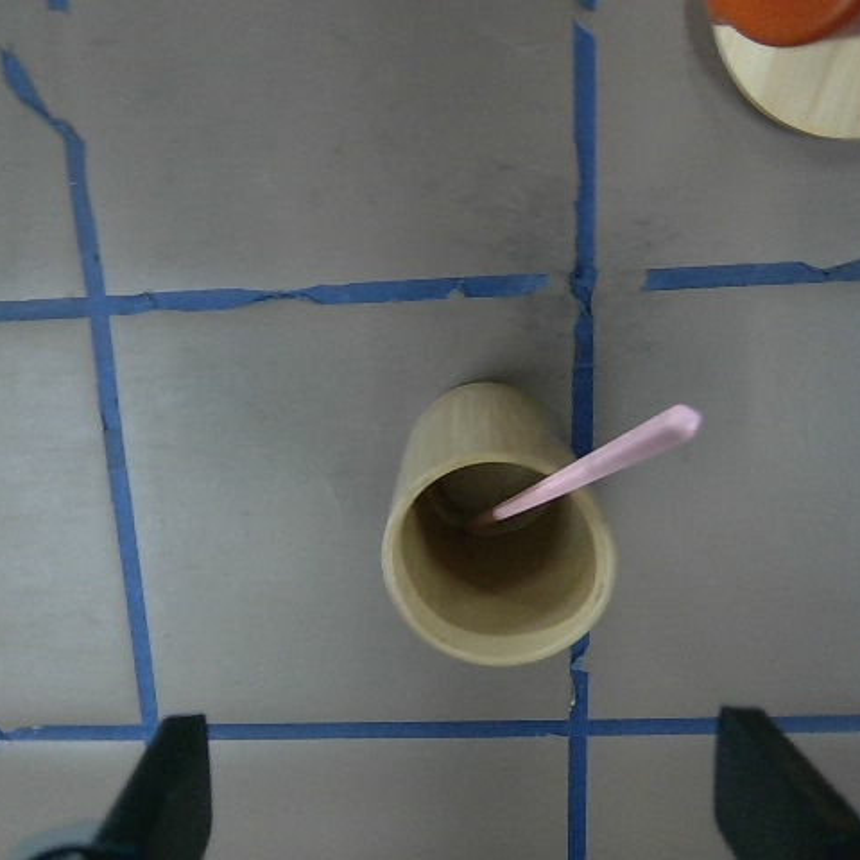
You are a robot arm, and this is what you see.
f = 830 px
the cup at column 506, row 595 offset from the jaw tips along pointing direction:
187 mm
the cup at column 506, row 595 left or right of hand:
right
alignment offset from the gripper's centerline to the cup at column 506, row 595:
right: 34 mm; down: 29 mm
